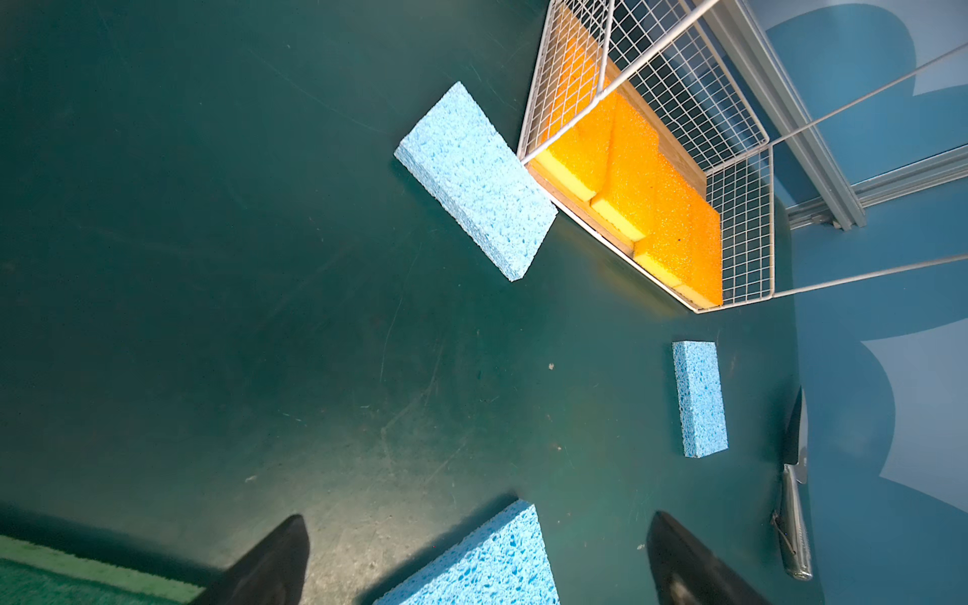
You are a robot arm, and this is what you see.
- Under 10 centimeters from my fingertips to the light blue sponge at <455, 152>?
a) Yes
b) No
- b) No
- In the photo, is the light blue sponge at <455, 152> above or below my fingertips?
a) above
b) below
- a) above
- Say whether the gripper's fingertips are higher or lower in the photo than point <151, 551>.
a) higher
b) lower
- a) higher
